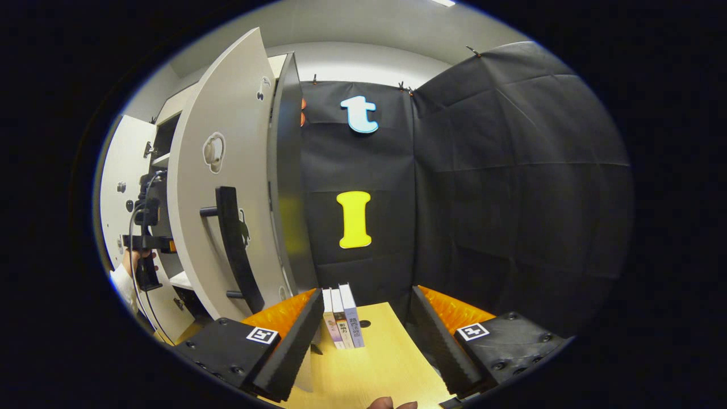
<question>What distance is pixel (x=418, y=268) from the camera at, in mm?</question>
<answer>1006mm</answer>
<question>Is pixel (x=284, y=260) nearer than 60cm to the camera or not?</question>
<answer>yep</answer>
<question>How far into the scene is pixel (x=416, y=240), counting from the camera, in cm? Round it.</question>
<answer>103cm</answer>
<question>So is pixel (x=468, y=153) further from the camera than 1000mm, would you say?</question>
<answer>nope</answer>
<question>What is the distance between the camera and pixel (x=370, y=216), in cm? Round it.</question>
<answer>95cm</answer>
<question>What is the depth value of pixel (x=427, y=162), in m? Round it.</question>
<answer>0.91m</answer>
